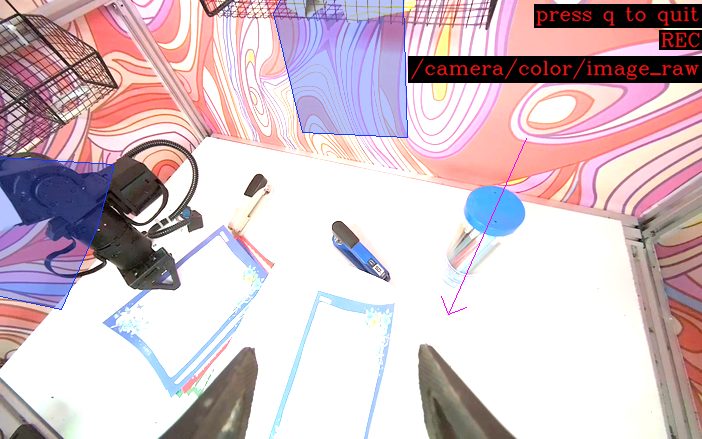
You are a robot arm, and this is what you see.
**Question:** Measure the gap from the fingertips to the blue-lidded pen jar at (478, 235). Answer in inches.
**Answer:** 11.6 inches

